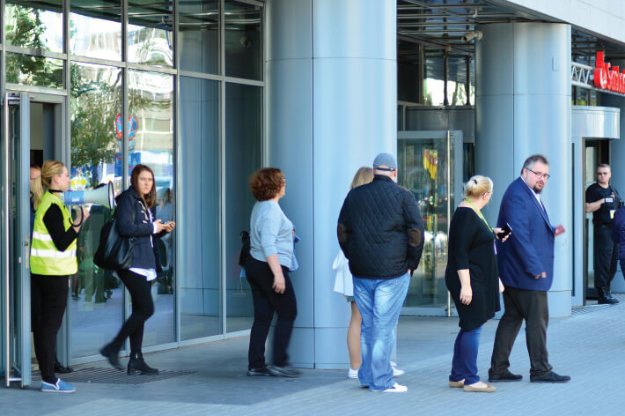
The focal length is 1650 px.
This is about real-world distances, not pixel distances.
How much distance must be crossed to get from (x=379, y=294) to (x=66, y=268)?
8.04 feet

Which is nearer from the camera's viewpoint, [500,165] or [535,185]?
[535,185]

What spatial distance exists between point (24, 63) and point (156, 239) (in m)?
1.88

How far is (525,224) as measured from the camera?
13.0 metres

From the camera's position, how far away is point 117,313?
52.0 ft

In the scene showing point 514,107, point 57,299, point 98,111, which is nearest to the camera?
point 57,299

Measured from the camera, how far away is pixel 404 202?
39.9ft

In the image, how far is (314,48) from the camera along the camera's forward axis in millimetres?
14280

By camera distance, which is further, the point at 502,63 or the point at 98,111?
the point at 502,63

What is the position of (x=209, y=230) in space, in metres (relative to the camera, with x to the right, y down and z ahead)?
(-1.11, 0.24, 17.85)

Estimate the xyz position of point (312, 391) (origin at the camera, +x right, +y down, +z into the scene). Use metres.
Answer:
(0.00, 1.39, 12.50)

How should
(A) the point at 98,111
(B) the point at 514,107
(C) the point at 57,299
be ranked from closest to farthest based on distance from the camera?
(C) the point at 57,299
(A) the point at 98,111
(B) the point at 514,107

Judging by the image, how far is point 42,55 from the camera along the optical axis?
14.3 meters

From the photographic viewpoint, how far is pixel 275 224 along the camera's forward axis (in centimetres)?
1337

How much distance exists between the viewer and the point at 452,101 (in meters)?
29.9

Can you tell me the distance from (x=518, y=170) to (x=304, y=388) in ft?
29.4

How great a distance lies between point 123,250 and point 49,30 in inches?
89.9

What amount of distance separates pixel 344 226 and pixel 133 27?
4.51 metres

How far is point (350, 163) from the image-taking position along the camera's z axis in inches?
559

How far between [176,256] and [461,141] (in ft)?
17.0

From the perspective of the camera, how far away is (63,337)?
47.6ft

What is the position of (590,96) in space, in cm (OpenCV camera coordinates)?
(545, -218, 3238)

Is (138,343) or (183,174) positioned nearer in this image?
(138,343)
